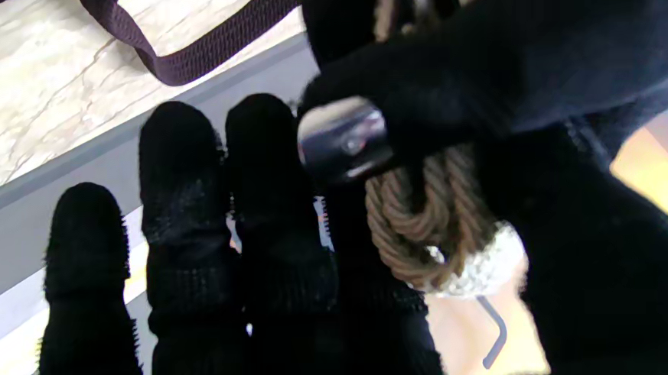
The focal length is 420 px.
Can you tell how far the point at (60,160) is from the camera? 37.9 centimetres
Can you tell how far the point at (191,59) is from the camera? 36.0 centimetres
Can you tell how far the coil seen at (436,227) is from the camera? 9.9 centimetres
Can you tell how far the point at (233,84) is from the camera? 49.4 centimetres
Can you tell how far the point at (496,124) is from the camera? 6.9 centimetres
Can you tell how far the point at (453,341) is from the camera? 47.5 centimetres
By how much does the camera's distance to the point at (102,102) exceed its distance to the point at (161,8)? 6.0 centimetres
